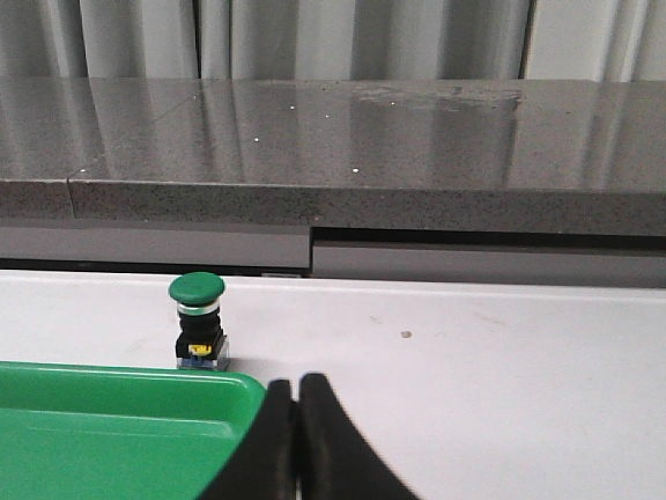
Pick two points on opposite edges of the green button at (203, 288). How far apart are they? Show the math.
Actual size ≈ 3.7 cm
Edge pixels: (169, 288), (224, 288)
Apparent size = 224 - 169 = 55 px
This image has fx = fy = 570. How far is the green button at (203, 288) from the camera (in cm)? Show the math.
Distance = focal length * actual size / apparent size = 570 * 3.7 / 55 = 38.3 cm
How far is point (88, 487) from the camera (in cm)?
33.0
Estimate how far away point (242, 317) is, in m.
0.498
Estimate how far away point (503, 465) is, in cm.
34.5
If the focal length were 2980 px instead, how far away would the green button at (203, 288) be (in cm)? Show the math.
Distance = focal length * actual size / apparent size = 2980 * 3.7 / 55 = 200.5 cm
